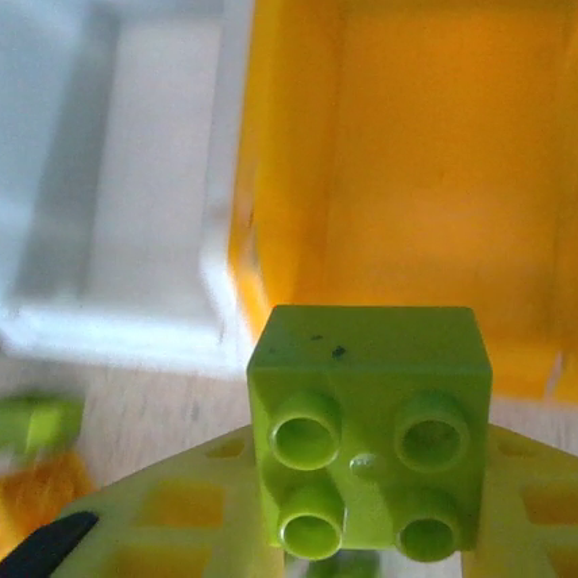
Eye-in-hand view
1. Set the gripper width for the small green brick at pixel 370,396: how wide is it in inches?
To fit around the small green brick at pixel 370,396, the fingers should spread 1.1in.
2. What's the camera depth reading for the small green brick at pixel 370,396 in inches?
The range from the camera to the small green brick at pixel 370,396 is 2.6in.
